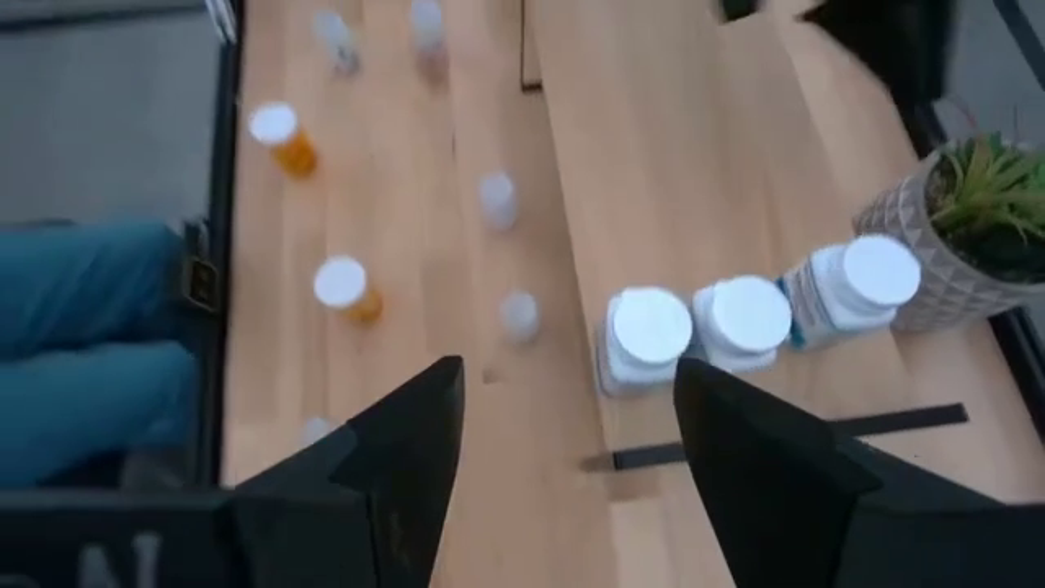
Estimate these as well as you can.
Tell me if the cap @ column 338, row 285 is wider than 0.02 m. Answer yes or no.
yes
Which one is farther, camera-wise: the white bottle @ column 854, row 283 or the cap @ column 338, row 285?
The cap is the farther one.
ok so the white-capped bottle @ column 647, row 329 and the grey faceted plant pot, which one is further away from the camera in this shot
The grey faceted plant pot sits farther back.
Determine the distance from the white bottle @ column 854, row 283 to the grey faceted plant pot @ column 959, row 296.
Roughly 0.217 m.
